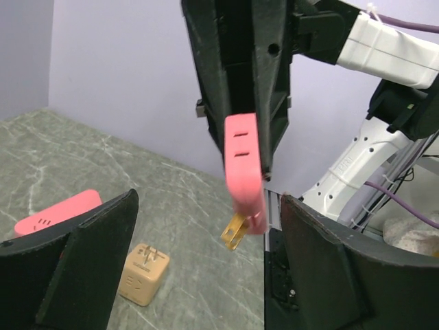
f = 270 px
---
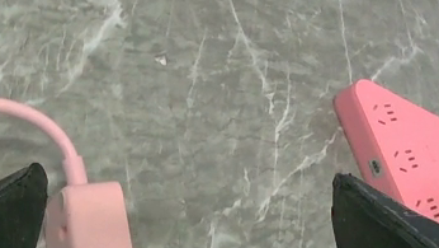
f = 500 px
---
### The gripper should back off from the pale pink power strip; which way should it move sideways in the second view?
left

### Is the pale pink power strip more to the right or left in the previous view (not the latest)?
left

